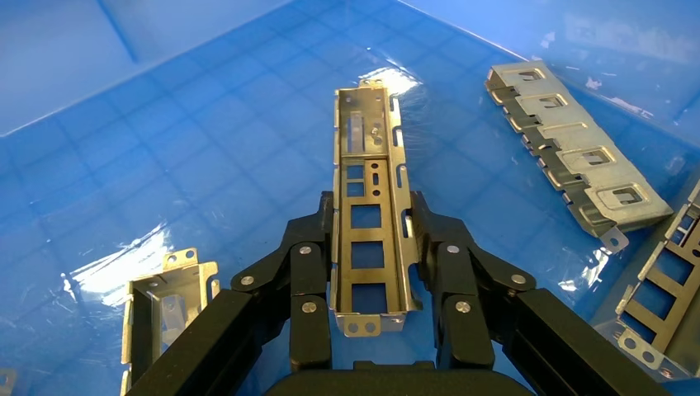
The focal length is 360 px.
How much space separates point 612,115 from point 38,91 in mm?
338

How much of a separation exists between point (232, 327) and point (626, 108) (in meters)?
0.238

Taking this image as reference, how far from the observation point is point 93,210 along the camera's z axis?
186 millimetres

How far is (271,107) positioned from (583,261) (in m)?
0.187

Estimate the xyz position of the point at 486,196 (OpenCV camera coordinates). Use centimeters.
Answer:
(6.9, -0.3, 18.3)

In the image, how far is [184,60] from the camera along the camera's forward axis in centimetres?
24.8

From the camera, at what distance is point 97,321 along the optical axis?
0.507 feet

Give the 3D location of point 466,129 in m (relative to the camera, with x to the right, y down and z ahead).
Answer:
(0.067, -0.042, 0.207)

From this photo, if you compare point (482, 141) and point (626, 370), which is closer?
point (626, 370)

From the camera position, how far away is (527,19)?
21.9 cm

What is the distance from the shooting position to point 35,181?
0.198 meters

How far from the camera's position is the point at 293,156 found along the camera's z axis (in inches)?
7.93

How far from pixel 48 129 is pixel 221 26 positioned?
12.9 centimetres

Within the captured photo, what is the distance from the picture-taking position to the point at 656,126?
20.0 centimetres

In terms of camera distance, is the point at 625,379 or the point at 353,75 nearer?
the point at 625,379

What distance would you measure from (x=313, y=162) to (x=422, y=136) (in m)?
0.064

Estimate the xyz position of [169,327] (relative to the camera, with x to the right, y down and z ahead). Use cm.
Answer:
(-7.4, 5.1, 14.5)

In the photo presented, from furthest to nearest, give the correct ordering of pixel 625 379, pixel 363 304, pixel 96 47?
1. pixel 96 47
2. pixel 363 304
3. pixel 625 379

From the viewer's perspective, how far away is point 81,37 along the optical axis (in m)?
0.205

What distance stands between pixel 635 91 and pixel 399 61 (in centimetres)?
13.7

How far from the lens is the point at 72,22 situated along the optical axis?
0.197 metres

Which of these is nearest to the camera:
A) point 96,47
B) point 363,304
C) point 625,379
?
point 625,379

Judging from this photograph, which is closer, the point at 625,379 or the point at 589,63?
the point at 625,379
